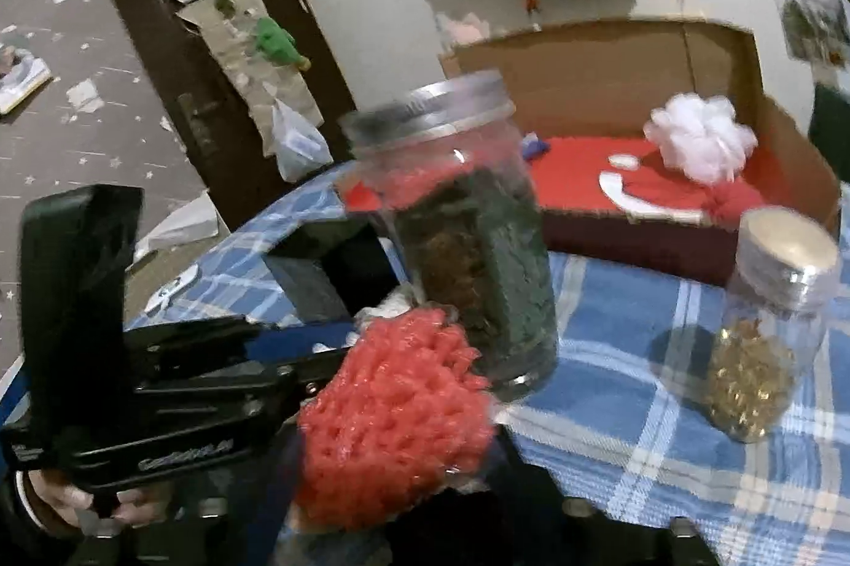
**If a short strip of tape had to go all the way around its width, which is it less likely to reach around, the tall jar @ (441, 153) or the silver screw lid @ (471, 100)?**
The tall jar

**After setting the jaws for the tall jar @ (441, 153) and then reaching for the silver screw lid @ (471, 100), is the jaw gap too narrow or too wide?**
Too wide

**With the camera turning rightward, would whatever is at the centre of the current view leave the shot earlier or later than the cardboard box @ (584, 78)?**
Earlier

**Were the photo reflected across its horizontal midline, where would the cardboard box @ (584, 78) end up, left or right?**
Right

